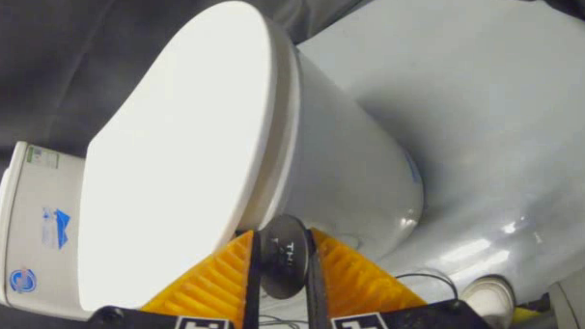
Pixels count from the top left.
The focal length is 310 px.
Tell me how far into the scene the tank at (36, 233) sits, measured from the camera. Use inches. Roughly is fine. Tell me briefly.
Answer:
The tank at (36, 233) sits 15 inches from the camera.
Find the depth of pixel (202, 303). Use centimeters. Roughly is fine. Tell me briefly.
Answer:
Pixel (202, 303) sits 9 centimeters from the camera.
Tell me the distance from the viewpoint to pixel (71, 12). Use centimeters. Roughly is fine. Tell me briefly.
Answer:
From the viewpoint of this photo, pixel (71, 12) is 58 centimeters away.
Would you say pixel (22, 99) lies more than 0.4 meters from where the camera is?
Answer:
Yes.
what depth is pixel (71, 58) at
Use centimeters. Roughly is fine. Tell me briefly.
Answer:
Pixel (71, 58) lies at roughly 71 centimeters from the camera.
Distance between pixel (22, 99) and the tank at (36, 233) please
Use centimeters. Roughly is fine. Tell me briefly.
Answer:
Pixel (22, 99) and the tank at (36, 233) sit about 71 centimeters from each other.
